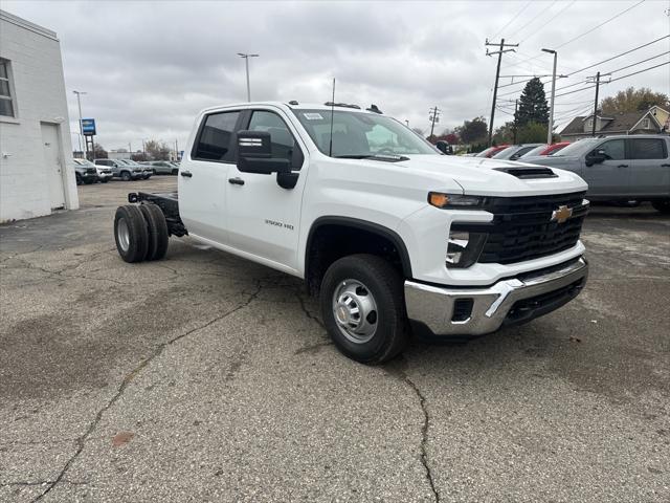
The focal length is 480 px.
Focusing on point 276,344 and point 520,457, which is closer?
point 520,457

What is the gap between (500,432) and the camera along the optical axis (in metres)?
2.84

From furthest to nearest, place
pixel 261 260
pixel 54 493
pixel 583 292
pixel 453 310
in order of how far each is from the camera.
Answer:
pixel 583 292, pixel 261 260, pixel 453 310, pixel 54 493

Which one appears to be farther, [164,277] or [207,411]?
[164,277]

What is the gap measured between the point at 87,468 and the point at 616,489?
2.67 meters

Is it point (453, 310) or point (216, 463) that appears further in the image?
point (453, 310)

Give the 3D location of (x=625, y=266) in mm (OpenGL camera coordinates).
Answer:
(4077, -213, -6766)

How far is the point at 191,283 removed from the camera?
5.84 meters

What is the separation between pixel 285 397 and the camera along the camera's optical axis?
3.19 m

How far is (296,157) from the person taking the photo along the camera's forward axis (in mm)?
4047

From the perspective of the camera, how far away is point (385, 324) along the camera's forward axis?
3.31 metres

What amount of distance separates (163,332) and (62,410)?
4.23 feet

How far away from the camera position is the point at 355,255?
361cm

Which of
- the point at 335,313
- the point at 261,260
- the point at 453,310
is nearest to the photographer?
the point at 453,310

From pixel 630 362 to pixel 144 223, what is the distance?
575 cm

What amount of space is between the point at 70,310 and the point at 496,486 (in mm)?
4326

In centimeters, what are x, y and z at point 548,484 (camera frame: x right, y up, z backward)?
(106, -116, -240)

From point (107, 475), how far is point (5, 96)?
1234 centimetres

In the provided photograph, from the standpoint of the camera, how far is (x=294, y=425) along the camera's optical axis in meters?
2.89

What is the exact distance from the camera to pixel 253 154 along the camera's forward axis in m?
3.74

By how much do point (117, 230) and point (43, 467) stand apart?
5.00m

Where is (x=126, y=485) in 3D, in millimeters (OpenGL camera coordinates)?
(-1030, -1154, -2379)

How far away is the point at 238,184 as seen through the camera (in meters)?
4.68
